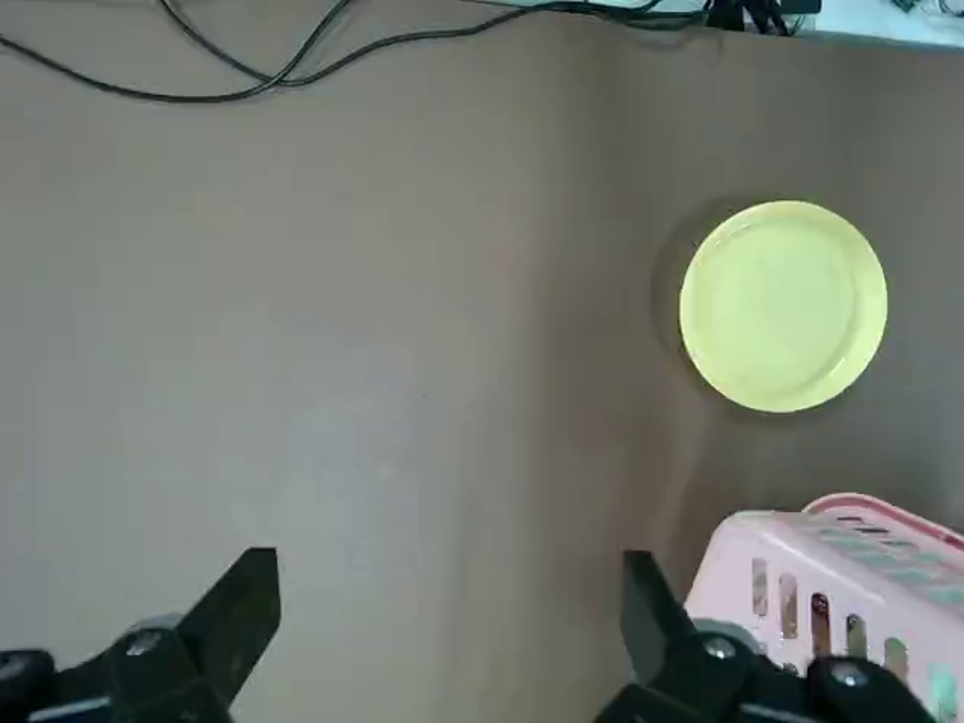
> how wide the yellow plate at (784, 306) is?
18.8 cm
